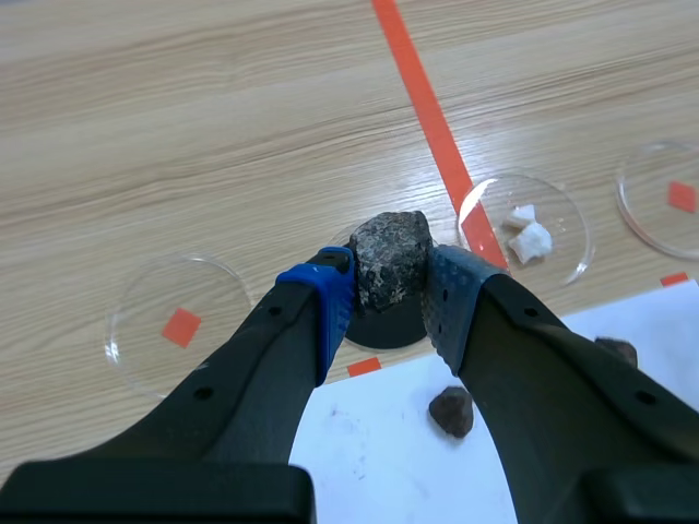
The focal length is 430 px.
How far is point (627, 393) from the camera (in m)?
0.073
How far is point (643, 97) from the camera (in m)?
0.331
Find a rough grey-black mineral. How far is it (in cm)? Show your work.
Location: (452, 406)
Edges: (440, 395), (471, 427)
Span in the image = √((471 - 440)² + (427 - 395)²) = 45 px
Physical span ≈ 2.3 cm
Distance = focal length · physical span / span in the image = 430 · 2.3 / 45 = 22.0 cm
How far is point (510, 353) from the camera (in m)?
0.102
